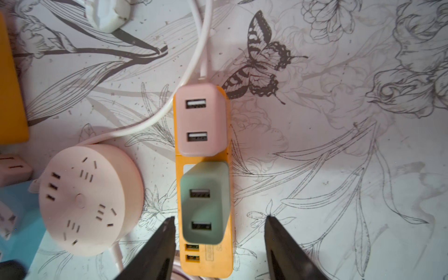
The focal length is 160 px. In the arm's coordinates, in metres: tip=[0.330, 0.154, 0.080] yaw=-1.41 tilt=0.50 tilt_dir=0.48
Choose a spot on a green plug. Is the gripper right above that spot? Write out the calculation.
Green plug: pixel (204, 203)
Going straight down, the gripper lands at: (221, 227)
Error right in the picture ≈ -0.010 m
Error up in the picture ≈ 0.014 m
Picture right, in the arm's axes = (cos(yaw), sin(yaw)) = (cos(-1.41), sin(-1.41)) = (0.160, -0.987)
Picture up, in the arm's axes = (-sin(yaw), cos(yaw)) = (0.987, 0.160)
Move = error right × picture right + error up × picture up = -0.010 × (0.160, -0.987) + 0.014 × (0.987, 0.160) = (0.012, 0.012) m
Goal = tip + move = (0.330, 0.154) + (0.012, 0.012) = (0.342, 0.166) m
Distance to move = √(0.012² + 0.012²) = 0.017 m
Lined up (within 0.02 m)? 0.017 < 0.02, so yes
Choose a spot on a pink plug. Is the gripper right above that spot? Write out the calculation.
Pink plug: pixel (202, 120)
Going straight down, the gripper lands at: (221, 227)
Error right in the picture ≈ -0.011 m
Error up in the picture ≈ 0.059 m
Picture right, in the arm's axes = (cos(yaw), sin(yaw)) = (cos(-1.41), sin(-1.41)) = (0.160, -0.987)
Picture up, in the arm's axes = (-sin(yaw), cos(yaw)) = (0.987, 0.160)
Move = error right × picture right + error up × picture up = -0.011 × (0.160, -0.987) + 0.059 × (0.987, 0.160) = (0.056, 0.020) m
Goal = tip + move = (0.330, 0.154) + (0.056, 0.020) = (0.386, 0.174) m
Distance to move = √(0.056² + 0.020²) = 0.059 m
Lined up (within 0.02 m)? 0.059 ≥ 0.02, so no
